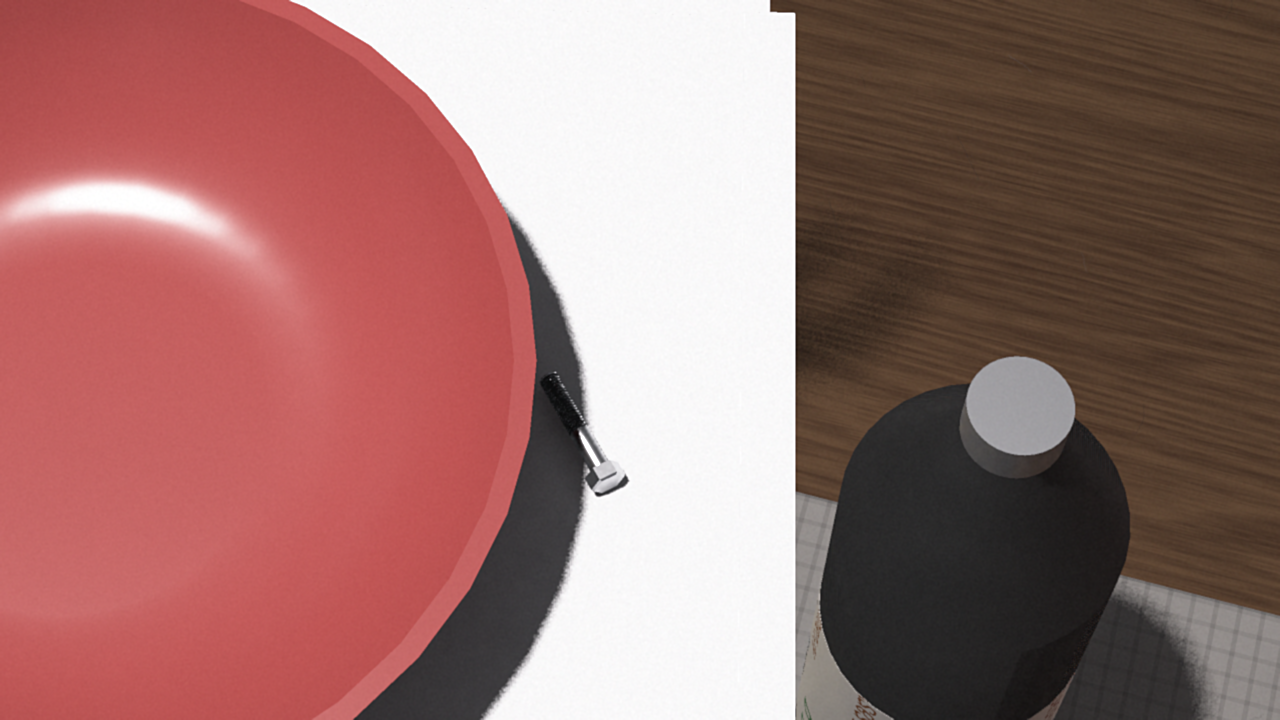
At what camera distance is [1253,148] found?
2213mm

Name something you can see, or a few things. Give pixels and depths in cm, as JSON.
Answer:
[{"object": "bottle", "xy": [967, 556], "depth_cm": 80.2}]

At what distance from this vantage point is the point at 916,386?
83.36 inches

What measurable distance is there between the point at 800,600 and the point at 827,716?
5.46 inches

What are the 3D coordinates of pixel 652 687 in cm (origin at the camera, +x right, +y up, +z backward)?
(0.2, -4.5, -38.2)

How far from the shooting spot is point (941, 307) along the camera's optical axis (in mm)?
2147

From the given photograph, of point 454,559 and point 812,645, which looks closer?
point 454,559

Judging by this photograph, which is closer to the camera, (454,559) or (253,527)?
(454,559)

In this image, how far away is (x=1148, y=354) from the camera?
2132 millimetres

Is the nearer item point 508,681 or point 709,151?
point 508,681

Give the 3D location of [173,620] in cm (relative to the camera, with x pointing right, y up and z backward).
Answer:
(-6.4, -3.5, -38.0)

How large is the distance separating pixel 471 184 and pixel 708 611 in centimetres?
6.8

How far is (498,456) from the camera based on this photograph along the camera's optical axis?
0.368m

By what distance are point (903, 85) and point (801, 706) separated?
1.300m

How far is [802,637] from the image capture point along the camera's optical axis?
1.072m

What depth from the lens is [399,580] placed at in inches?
14.62

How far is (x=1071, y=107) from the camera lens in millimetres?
2227

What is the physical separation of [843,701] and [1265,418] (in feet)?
4.147
